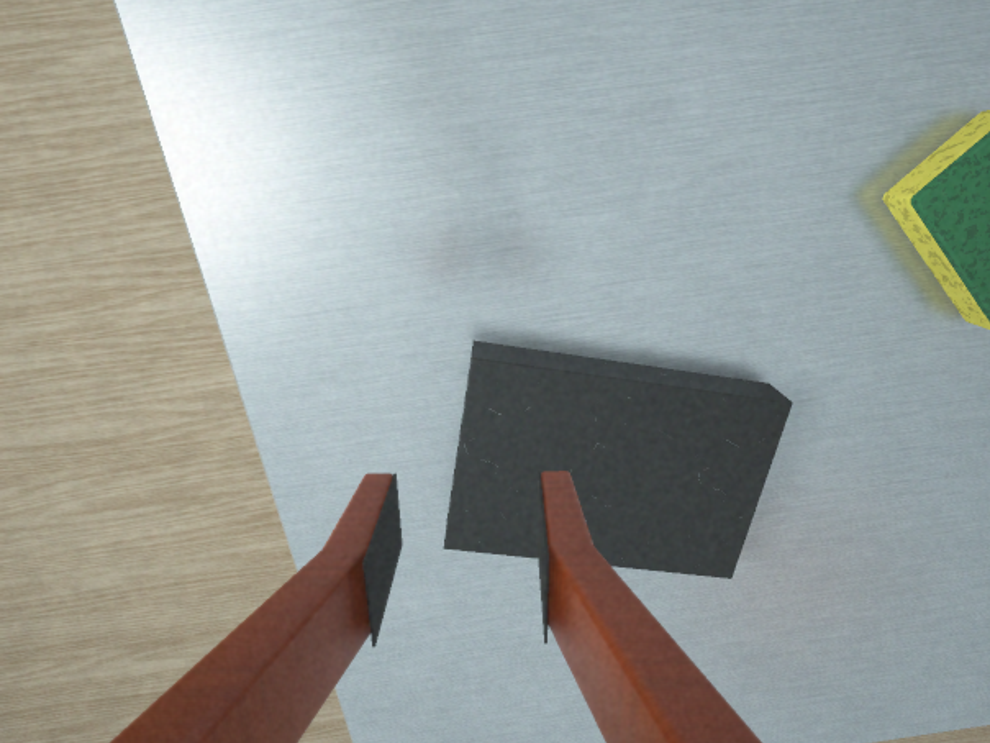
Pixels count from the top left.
Q1. If I'm the end effector, what's the offset to the sponge at 984,217 from my fingertips?
A1. Right: 0.223 meters, then up: 0.052 meters, then forward: 0.141 meters.

Q2. how far r the fingers from the box at 623,455
A2. 0.161 meters.

Q3. What's the depth of point 889,110 in this frame?
A3. 0.266 meters.

